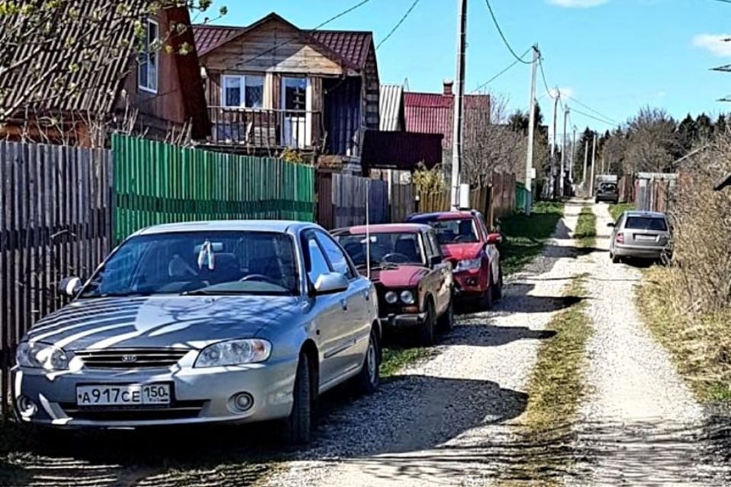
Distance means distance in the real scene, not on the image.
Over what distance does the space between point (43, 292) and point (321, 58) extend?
25714 millimetres

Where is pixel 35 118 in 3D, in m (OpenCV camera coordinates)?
(-4.55, -1.73, 14.70)

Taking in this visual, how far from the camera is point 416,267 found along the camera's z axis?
1313 centimetres

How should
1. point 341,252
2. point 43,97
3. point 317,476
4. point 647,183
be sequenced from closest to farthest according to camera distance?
point 317,476 < point 43,97 < point 341,252 < point 647,183

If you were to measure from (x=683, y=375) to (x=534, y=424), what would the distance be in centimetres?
324

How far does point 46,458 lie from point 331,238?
3.46m

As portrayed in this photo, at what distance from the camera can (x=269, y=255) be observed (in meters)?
8.27

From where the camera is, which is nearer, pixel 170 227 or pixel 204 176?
pixel 170 227

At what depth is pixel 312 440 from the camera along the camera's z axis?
25.1ft

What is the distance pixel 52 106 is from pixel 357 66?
78.4ft

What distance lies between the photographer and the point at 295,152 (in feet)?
89.0

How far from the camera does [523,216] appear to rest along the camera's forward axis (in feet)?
165

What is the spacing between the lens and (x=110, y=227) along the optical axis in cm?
1009

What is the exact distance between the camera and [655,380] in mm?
10703

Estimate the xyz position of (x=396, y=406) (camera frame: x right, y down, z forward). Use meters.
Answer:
(0.27, 1.40, 9.17)

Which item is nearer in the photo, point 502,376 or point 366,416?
point 366,416

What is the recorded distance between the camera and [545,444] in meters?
7.71

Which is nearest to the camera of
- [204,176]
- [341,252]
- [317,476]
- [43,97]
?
[317,476]

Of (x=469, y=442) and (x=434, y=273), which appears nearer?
(x=469, y=442)

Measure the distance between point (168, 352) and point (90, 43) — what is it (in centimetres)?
224

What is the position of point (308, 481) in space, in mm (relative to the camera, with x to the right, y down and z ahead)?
(-346, 1452, 6508)

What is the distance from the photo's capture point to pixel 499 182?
146ft

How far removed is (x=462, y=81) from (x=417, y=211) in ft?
19.7
